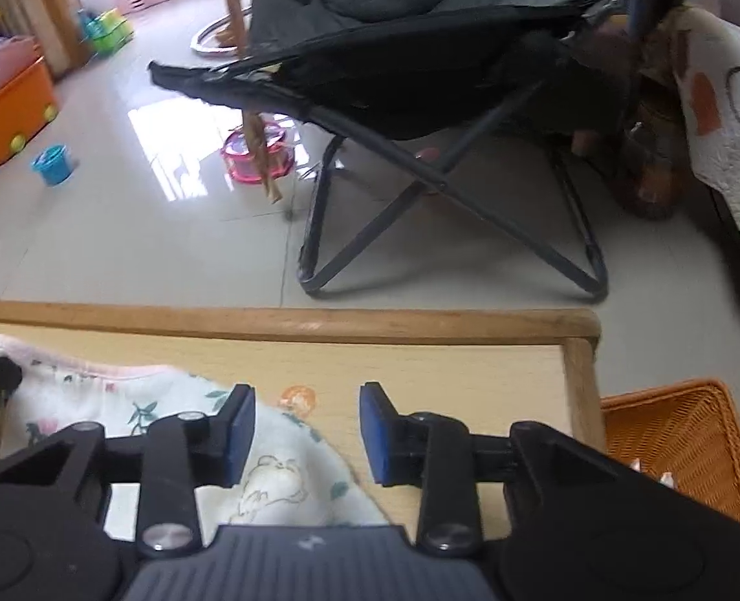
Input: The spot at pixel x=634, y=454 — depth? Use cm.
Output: Depth: 52.1 cm.
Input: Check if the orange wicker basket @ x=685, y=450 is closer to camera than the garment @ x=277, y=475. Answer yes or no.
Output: No.
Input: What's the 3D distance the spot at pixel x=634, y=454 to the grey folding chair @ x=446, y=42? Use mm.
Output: Just about 520 mm.
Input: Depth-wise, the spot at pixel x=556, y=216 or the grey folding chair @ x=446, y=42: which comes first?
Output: It looks like the grey folding chair @ x=446, y=42 is nearer.
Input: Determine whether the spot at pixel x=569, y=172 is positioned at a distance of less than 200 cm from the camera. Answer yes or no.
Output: Yes.
